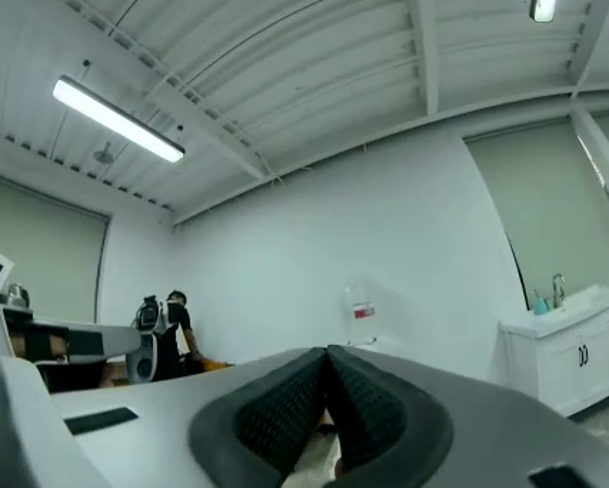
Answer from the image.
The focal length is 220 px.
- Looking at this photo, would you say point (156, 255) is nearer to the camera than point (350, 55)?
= No
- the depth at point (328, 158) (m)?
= 2.30
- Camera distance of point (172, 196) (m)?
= 2.86
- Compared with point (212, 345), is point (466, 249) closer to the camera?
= Yes
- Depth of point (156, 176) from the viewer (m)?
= 2.39
